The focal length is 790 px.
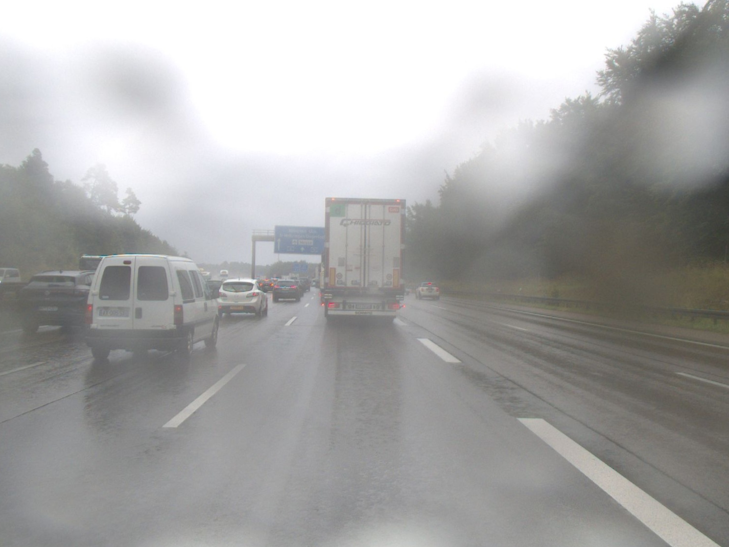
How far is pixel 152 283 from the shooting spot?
547 inches

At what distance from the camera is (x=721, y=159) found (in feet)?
140

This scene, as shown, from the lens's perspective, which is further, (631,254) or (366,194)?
(631,254)

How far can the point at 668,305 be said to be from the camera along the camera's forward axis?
37.4 metres

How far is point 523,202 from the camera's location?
251 feet

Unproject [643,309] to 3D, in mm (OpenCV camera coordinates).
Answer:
(14039, 1749, 39739)

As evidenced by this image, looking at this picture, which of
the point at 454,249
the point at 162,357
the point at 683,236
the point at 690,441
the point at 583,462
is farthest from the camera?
the point at 683,236

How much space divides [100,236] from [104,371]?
2.23 meters

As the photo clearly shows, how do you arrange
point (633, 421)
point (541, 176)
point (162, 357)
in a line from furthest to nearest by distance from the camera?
1. point (541, 176)
2. point (162, 357)
3. point (633, 421)

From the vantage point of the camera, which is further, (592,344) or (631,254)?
(631,254)

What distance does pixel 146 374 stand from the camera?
543 inches

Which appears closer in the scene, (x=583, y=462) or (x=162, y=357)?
(x=583, y=462)

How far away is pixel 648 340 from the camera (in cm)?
2183

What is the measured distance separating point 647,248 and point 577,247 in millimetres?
19059

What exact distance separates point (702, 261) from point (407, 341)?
2823 cm

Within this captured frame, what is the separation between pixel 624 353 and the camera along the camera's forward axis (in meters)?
17.5

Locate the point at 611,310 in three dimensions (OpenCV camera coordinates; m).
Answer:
(13.57, 1.92, 43.44)

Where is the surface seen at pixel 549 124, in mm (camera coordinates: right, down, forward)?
(18035, -13922, 77216)

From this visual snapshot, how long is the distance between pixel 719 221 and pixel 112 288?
42.1 m

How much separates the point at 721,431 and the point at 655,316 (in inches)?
1228

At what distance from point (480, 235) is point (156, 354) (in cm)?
1350

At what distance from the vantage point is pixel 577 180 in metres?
70.4

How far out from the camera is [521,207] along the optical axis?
3026 inches
